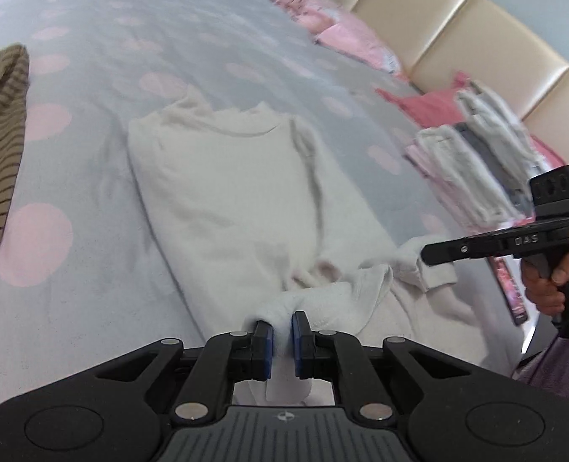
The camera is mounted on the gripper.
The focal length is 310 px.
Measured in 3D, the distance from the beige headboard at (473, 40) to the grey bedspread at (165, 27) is 105.2 centimetres.
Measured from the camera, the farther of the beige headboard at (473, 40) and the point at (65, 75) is the beige headboard at (473, 40).
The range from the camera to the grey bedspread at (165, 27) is 51.0 centimetres.
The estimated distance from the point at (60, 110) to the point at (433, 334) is 47.4 centimetres.
